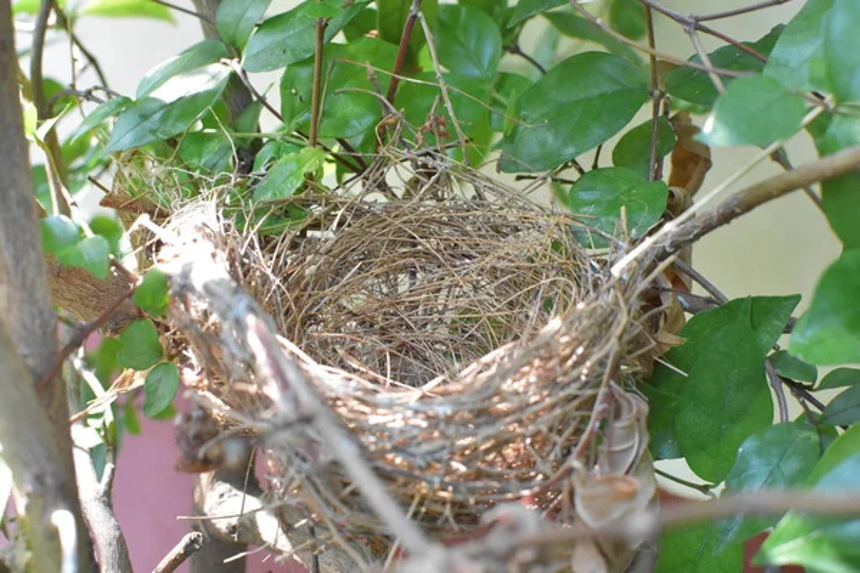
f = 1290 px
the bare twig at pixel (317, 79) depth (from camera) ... 336 millimetres.
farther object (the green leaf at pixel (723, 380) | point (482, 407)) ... The green leaf at pixel (723, 380).
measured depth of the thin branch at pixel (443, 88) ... 342 millimetres.
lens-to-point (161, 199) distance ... 342 millimetres.
